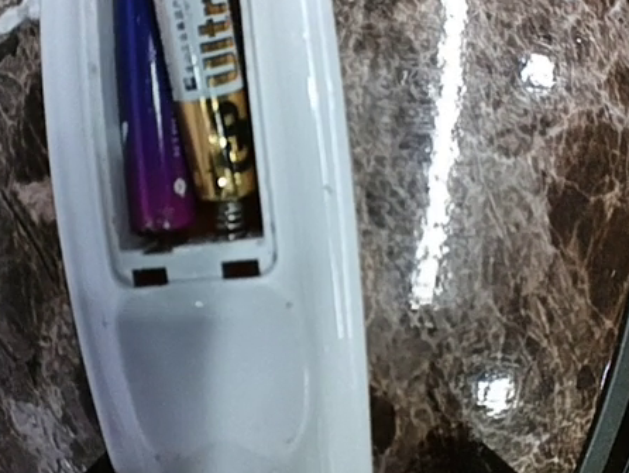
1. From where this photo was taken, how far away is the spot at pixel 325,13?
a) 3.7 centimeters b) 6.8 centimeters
b
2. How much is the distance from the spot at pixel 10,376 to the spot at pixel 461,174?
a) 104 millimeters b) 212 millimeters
a
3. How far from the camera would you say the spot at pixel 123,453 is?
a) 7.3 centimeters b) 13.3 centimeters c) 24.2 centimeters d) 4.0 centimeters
a
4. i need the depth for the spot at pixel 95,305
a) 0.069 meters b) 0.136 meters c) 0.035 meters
a
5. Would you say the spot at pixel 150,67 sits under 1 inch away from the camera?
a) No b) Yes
a
